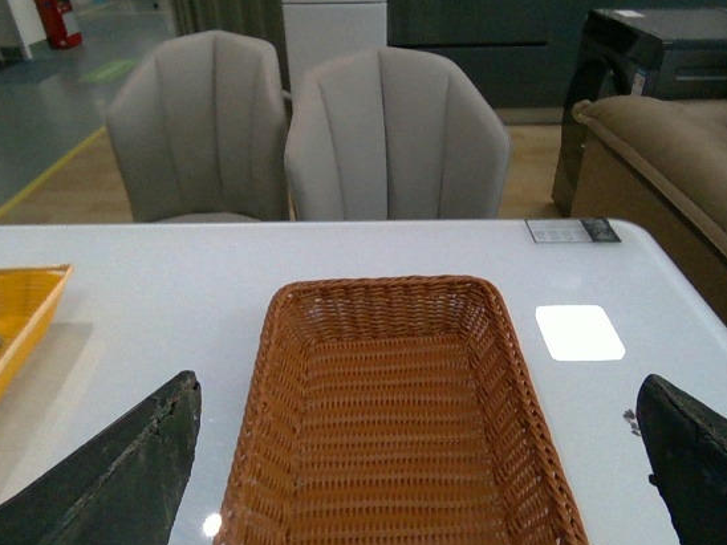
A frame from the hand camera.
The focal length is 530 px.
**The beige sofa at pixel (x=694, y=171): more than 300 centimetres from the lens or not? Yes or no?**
No.

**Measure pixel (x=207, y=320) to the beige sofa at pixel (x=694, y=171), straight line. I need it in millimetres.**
1094 millimetres.

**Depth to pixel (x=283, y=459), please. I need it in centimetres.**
44.5 centimetres.

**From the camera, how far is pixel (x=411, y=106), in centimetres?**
108.7 centimetres.

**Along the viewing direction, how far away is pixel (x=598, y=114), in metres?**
1.534 metres.

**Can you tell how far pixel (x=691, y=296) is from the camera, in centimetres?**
68.8 centimetres.

